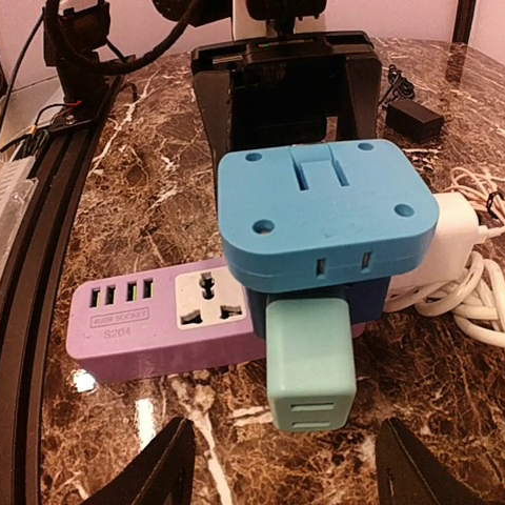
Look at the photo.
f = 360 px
[request] Which direction would be a mistaken instruction for sliding from the black adapter over to the teal plug in this image, right or left?
A: right
B: left
[reply] A
[request] Numbering them 1 and 2 from the left in this photo, which gets number 1, the black adapter or the teal plug?
A: the black adapter
B: the teal plug
[reply] B
[request] Suppose a radar at the camera lens pinged once. Would the echo off the teal plug arrive before the echo off the black adapter?
A: no
B: yes
[reply] B
[request] If the items were listed from top to bottom as they appear in the image, would the teal plug come before the black adapter?
A: no
B: yes
[reply] A
